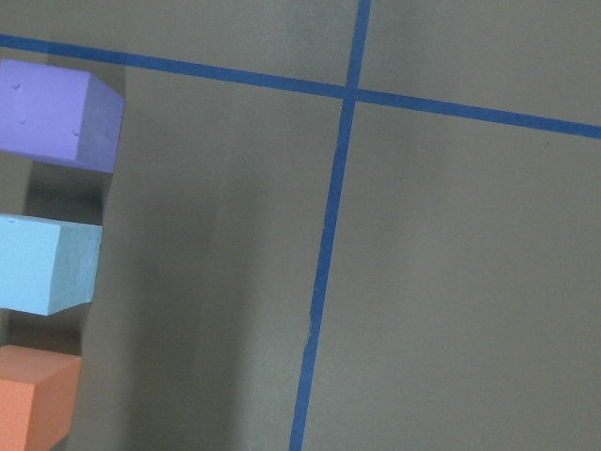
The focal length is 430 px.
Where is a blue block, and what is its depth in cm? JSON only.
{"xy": [49, 257], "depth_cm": 27.6}
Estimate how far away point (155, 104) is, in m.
0.348
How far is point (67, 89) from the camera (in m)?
0.285
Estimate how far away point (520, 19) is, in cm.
35.5
